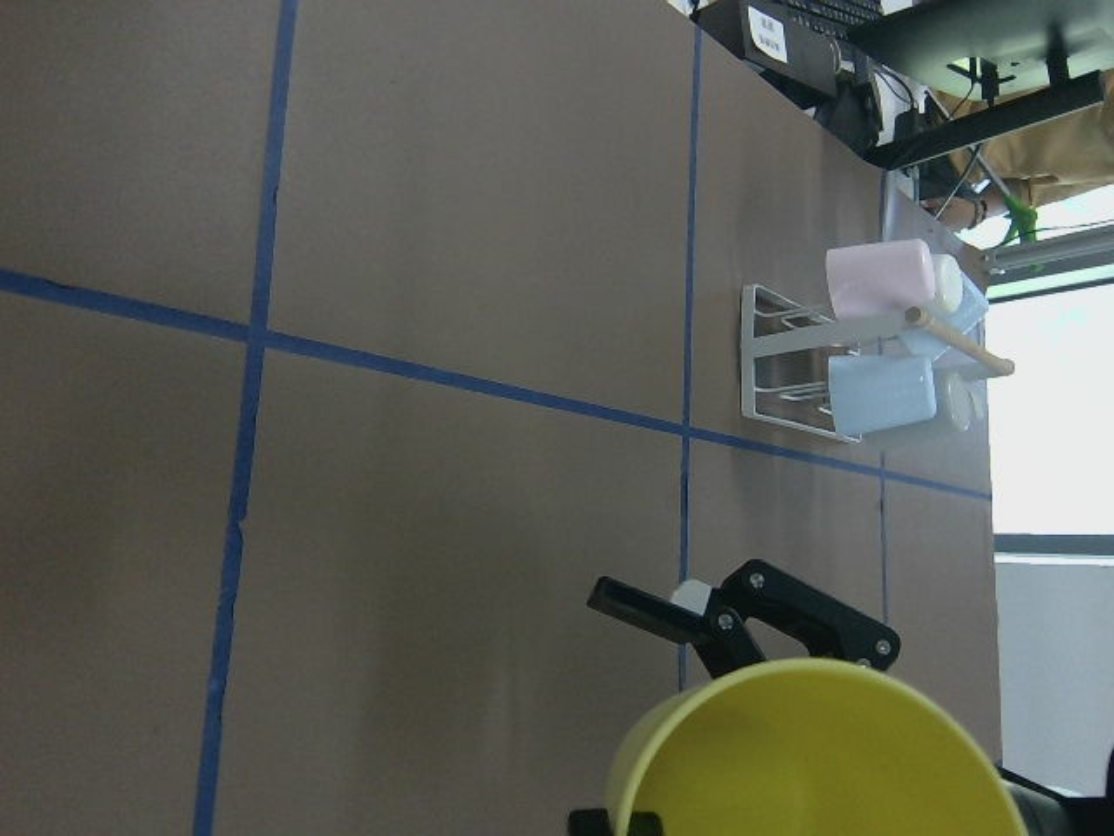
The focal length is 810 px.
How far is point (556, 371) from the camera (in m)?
0.609
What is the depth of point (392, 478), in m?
0.500
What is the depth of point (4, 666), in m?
0.352
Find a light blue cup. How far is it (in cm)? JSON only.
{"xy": [879, 392], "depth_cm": 70.2}
